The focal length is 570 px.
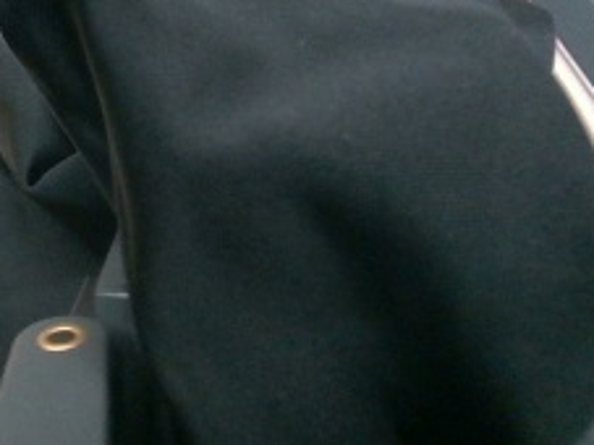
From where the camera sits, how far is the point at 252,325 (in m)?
0.067

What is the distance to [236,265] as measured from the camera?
0.224 ft

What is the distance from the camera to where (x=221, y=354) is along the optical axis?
0.217 ft

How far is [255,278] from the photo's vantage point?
0.224 feet

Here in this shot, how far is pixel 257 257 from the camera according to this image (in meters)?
0.068

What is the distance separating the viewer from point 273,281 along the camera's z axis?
6.8cm

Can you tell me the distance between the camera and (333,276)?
0.226ft

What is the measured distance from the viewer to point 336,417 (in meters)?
0.066

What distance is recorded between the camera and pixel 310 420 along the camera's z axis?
0.065m
